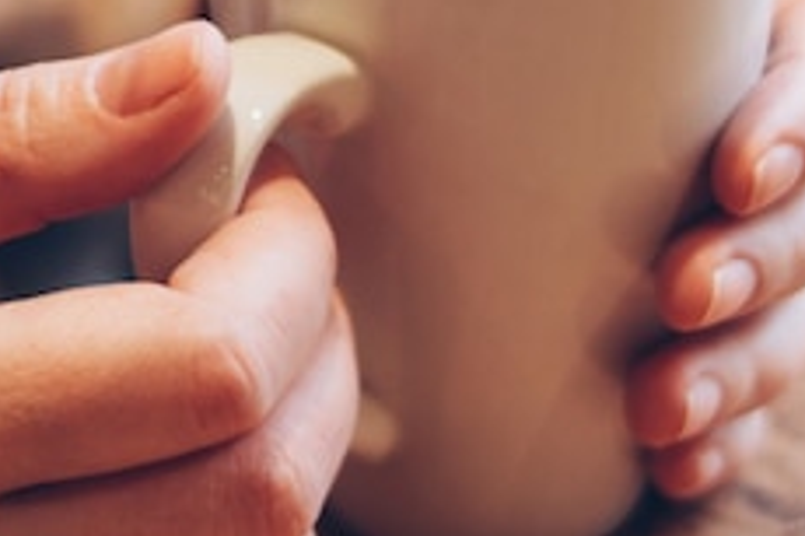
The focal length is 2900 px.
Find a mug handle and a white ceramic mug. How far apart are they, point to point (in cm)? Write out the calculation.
Mug handle: at (232, 152), depth ≈ 40.7 cm
White ceramic mug: at (484, 131), depth ≈ 41.3 cm
Offset across the image ≈ 3.6 cm
Depth offset = 41.3 - 40.7 = 0.6 cm
Straight-line distance = sqrt(offset across the image^2 + depth offset^2) = sqrt(3.6^2 + 0.6^2) = 3.6 cm
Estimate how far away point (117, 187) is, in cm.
41.7
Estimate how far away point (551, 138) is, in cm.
41.3
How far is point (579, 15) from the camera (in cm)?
40.2
